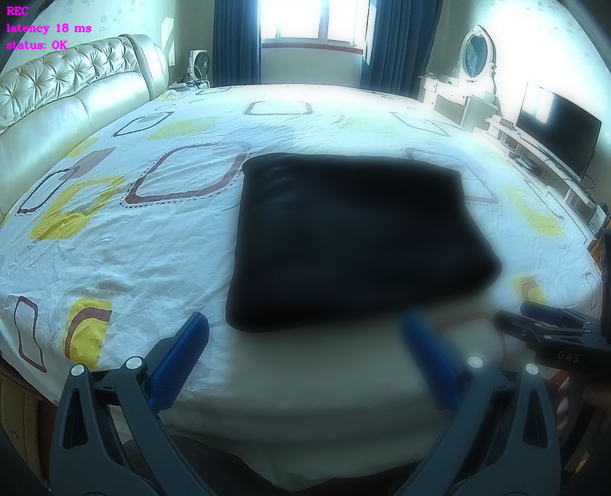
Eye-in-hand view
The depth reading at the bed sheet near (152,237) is 0.25 meters.
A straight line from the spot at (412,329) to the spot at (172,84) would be 2.12 meters long.
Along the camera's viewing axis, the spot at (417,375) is 0.16 meters out.
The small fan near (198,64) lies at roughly 1.70 meters from the camera.
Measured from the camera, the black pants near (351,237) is 0.21 meters away.
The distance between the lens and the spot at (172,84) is 1.32 meters.
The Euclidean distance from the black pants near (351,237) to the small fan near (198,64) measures 2.65 meters.
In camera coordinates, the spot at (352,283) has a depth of 0.18 meters.
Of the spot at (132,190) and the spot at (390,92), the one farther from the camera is the spot at (390,92).
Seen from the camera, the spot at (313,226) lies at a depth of 0.21 meters.
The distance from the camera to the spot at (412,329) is 0.10 meters.
